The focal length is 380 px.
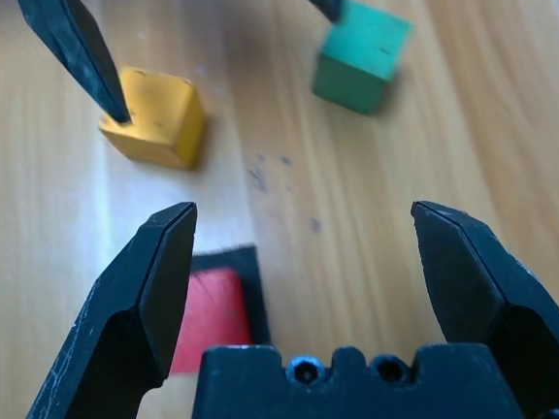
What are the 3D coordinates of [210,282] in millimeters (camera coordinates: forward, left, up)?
(170, 31, -32)

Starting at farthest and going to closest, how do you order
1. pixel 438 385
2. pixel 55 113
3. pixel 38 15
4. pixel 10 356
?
pixel 55 113, pixel 10 356, pixel 38 15, pixel 438 385

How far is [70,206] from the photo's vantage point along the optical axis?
0.698ft

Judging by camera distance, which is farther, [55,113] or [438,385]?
[55,113]

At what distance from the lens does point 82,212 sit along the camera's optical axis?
0.212 metres

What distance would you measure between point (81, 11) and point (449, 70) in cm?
22.0

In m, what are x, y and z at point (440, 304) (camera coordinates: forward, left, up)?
(0.104, -0.042, -0.025)

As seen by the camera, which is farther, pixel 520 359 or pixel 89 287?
pixel 89 287

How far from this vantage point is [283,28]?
0.828 ft

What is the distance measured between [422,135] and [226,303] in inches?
6.16

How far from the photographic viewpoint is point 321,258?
0.701 ft

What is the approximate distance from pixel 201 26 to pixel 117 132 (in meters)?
0.107

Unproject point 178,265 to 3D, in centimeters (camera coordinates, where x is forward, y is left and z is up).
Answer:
(9.8, 2.6, -1.4)

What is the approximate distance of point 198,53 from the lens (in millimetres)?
243

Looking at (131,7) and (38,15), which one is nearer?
(38,15)

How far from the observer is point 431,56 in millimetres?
252

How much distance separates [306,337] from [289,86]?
0.150 meters

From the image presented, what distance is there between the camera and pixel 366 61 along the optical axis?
0.666ft

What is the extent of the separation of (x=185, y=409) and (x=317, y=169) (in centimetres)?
14.7

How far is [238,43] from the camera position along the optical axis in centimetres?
24.7

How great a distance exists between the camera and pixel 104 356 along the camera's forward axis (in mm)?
68

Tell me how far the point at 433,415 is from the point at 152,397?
175mm

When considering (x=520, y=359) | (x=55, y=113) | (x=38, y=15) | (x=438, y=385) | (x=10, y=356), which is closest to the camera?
(x=438, y=385)
